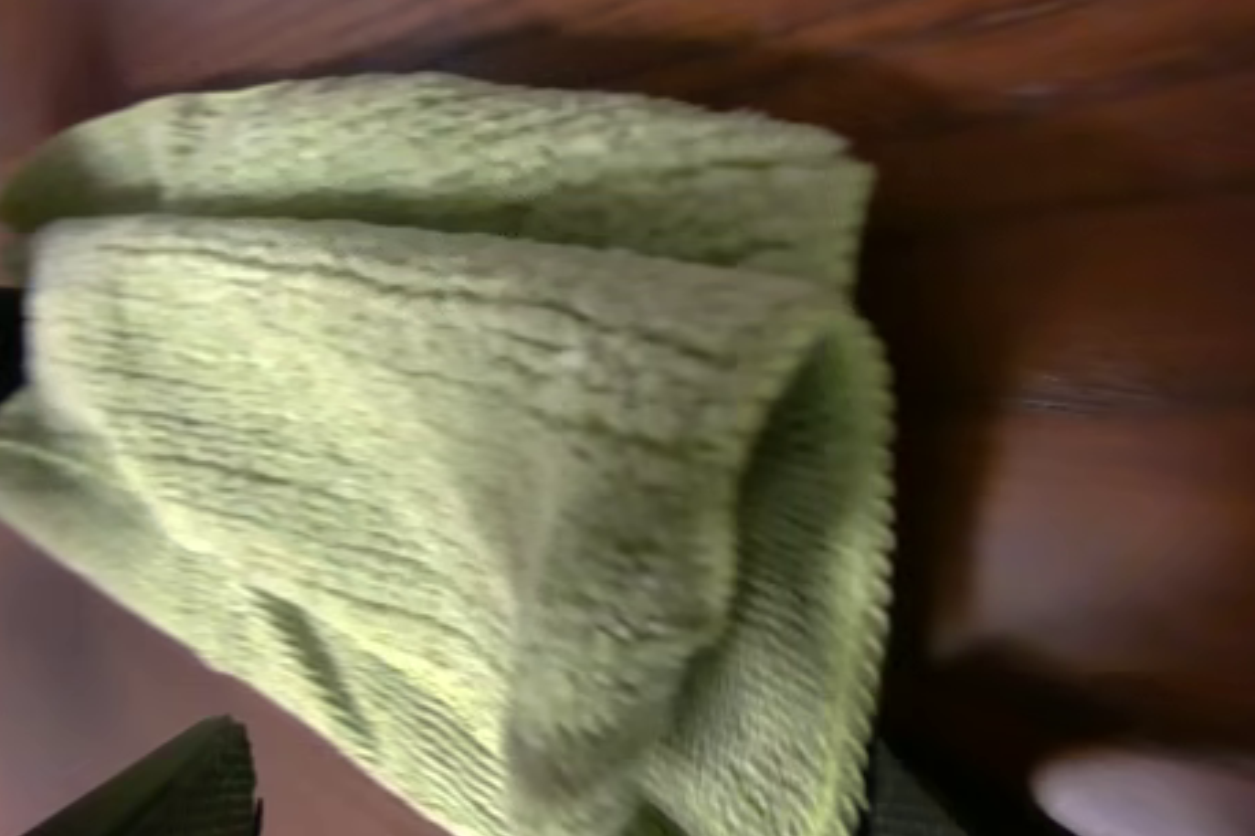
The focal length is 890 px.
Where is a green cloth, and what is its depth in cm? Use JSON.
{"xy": [442, 431], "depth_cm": 10.2}
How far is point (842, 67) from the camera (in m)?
0.09
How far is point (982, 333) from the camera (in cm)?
8.5
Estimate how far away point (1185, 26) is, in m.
0.07
